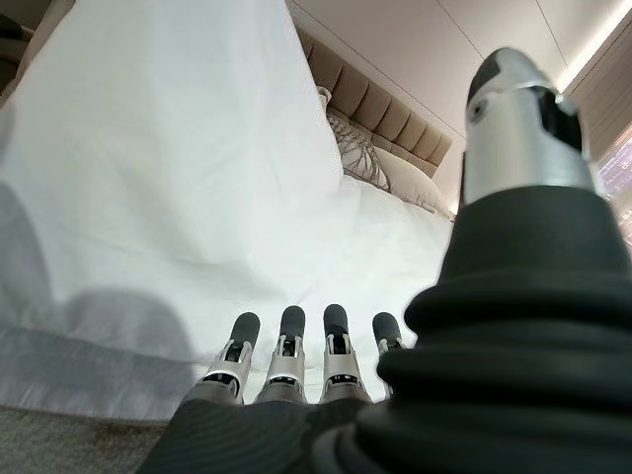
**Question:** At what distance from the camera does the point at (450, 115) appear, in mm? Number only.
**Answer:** 2272

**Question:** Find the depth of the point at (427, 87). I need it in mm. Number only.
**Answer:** 2015

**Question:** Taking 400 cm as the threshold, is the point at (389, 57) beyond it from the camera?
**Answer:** No.

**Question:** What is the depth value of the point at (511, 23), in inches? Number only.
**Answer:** 76.5

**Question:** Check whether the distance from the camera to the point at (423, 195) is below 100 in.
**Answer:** Yes.

